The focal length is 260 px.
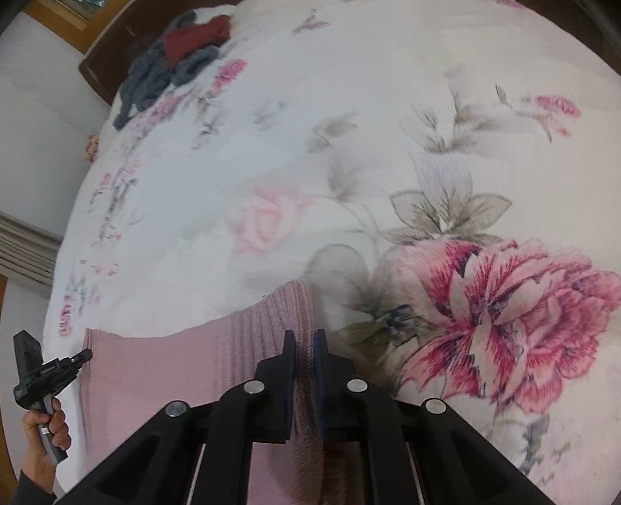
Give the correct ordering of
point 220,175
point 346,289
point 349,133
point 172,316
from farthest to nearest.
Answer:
point 220,175
point 172,316
point 349,133
point 346,289

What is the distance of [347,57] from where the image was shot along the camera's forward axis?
0.229 meters

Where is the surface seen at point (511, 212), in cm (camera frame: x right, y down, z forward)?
(10.5, -2.3, 10.1)

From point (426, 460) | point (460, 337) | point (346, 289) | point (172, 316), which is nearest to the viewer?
point (426, 460)

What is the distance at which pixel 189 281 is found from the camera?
21.4 cm

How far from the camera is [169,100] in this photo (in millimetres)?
516

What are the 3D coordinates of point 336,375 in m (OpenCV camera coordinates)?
(0.009, 0.043, 0.082)

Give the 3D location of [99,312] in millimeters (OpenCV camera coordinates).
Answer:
(-362, 96, 316)

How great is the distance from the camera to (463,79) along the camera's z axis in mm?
147

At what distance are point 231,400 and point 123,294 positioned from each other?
0.331m

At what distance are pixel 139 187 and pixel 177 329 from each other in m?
0.341

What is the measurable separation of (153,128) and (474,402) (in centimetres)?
72.4

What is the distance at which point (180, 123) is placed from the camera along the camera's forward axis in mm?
408

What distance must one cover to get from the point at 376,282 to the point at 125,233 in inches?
16.72

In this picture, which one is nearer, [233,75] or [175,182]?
[175,182]

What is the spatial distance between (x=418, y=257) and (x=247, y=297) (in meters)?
0.115

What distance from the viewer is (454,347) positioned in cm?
9.6

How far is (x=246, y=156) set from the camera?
236 millimetres

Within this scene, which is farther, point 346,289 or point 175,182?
point 175,182

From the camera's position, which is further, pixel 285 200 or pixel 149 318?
pixel 149 318

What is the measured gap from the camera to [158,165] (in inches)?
15.03

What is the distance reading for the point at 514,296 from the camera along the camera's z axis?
0.085 m

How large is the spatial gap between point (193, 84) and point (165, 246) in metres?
0.472
